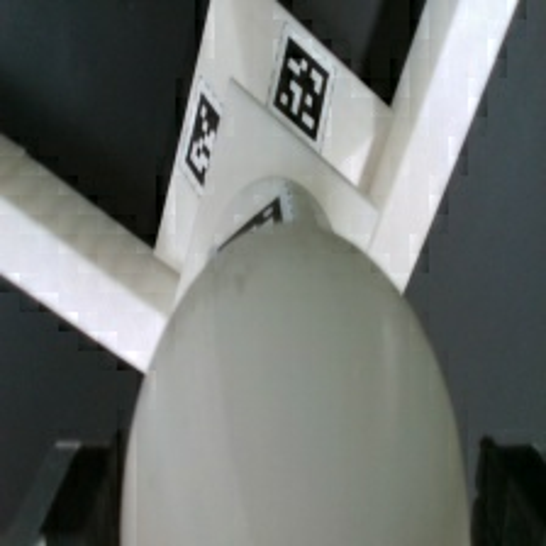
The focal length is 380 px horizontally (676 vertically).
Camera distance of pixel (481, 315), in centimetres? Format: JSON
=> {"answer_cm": 21.5}
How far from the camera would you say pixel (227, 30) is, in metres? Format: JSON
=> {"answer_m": 0.162}
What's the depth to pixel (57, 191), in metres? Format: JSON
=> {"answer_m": 0.183}
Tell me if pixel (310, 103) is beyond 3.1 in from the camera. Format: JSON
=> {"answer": true}
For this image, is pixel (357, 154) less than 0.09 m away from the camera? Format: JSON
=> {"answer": false}
